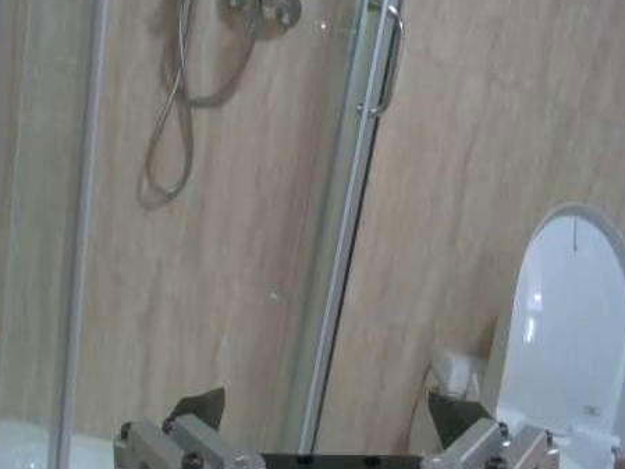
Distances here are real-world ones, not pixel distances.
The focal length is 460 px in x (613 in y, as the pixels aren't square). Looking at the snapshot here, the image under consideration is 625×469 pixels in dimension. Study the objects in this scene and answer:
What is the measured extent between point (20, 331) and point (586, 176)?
5.650ft

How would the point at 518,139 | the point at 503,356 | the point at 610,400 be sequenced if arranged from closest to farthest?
the point at 503,356
the point at 610,400
the point at 518,139

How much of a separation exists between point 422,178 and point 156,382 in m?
0.909

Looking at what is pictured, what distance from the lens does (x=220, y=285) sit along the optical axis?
1.318m

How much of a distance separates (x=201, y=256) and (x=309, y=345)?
0.443m

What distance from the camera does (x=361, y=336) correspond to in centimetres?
139.8

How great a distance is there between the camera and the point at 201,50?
4.040 feet

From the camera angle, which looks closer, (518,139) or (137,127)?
(137,127)

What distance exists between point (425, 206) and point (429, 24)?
0.389m

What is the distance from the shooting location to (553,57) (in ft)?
4.459

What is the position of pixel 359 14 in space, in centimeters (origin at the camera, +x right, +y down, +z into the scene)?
(11.0, -38.5, 107.4)

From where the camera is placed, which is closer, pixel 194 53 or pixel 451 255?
pixel 194 53

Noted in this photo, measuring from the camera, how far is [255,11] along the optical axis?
122.1 centimetres

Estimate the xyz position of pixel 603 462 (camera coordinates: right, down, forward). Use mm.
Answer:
(748, 441, 1162)

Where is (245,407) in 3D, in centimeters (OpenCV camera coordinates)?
(-20.3, 39.2, 136.5)

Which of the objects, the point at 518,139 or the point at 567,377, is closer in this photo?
the point at 567,377

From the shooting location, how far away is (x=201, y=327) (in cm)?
132.5

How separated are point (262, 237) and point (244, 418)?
0.421m

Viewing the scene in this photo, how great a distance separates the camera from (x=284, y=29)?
125.5 cm

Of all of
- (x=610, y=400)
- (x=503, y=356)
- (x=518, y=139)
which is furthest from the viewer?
(x=518, y=139)

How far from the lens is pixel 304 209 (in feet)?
4.334

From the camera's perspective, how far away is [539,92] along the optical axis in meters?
1.371

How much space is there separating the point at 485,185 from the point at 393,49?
2.069 ft
